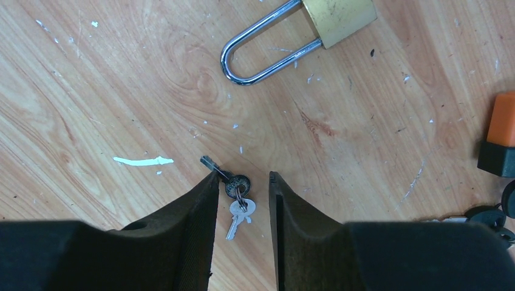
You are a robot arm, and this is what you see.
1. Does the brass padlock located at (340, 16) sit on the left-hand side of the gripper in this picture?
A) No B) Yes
A)
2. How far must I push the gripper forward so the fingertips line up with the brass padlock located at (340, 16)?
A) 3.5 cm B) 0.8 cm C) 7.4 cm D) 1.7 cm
A)
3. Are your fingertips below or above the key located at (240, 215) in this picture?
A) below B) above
B)
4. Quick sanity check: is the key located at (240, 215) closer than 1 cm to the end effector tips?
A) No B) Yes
A)
